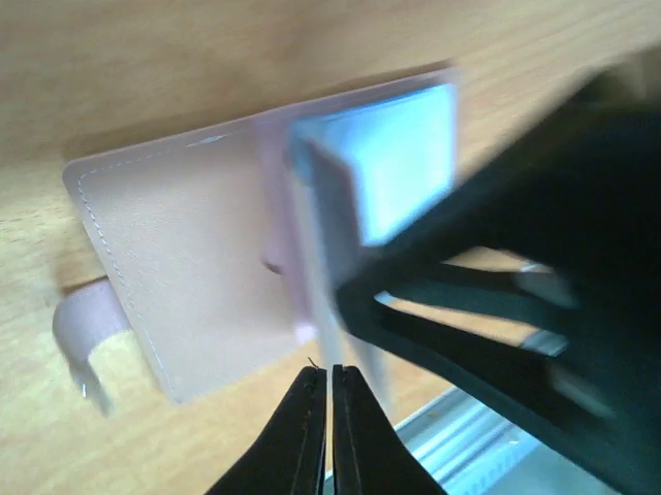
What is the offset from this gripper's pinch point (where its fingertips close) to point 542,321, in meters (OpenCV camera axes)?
(0.056, -0.014, 0.011)

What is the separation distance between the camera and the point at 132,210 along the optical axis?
5.27 inches

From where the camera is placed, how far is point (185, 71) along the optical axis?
126 mm

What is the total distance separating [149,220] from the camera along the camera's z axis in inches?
5.43

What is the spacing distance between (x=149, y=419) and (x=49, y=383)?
0.142 ft

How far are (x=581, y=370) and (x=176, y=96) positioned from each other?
0.422ft

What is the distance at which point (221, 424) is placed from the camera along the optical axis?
190 millimetres

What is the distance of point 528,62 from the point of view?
20.3cm

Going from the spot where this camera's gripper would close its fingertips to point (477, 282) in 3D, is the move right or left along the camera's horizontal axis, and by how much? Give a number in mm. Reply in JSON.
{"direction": "right", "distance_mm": 42}

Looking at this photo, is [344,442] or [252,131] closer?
[344,442]

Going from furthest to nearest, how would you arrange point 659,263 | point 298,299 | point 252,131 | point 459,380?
point 298,299
point 252,131
point 459,380
point 659,263

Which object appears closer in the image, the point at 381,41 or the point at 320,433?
the point at 320,433

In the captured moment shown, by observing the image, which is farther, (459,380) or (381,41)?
(381,41)

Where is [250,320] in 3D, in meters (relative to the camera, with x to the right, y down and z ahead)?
(-0.033, 0.033, 0.176)

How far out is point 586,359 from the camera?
0.066 metres

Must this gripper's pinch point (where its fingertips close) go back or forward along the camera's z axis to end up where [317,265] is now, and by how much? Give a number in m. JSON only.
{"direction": "forward", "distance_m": 0.077}

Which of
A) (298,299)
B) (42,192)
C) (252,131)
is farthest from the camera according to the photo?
(298,299)

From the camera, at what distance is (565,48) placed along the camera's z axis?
21.4 centimetres

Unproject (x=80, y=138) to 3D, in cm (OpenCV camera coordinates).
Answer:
(-7.3, -3.1, 11.9)

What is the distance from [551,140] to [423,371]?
0.232 metres

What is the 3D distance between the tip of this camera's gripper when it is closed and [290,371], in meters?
0.110

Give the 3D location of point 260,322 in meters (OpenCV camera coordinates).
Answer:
(-0.029, 0.034, 0.179)

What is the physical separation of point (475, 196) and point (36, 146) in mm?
119

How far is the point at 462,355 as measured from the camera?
9.3 centimetres

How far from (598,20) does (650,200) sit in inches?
9.27

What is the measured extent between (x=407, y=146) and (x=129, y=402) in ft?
0.524

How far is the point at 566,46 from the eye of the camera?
21.3 cm
